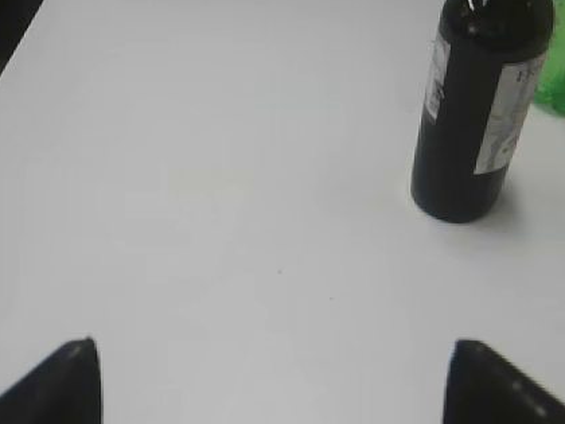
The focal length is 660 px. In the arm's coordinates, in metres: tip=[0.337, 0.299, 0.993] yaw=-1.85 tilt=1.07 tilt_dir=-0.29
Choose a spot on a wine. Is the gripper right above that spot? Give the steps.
Wine: pixel (480, 85)
Going straight down, the gripper lands: below the picture
Gap right in the picture ≈ 0.115 m
Gap up in the picture ≈ 0.229 m
Picture right, in the arm's axes = (cos(yaw), sin(yaw)) = (cos(-1.85), sin(-1.85)) = (-0.276, -0.961)
Picture up, in the arm's axes = (-sin(yaw), cos(yaw)) = (0.961, -0.276)
Move = gap right × picture right + gap up × picture up = 0.115 × (-0.276, -0.961) + 0.229 × (0.961, -0.276) = (0.188, -0.174) m
New position = tip + move = (0.337, 0.299) + (0.188, -0.174) = (0.525, 0.125) m
Distance to move = √(0.188² + (-0.174)²) = 0.256 m
Lined up (within 0.02 m)? 0.256 ≥ 0.02, so no
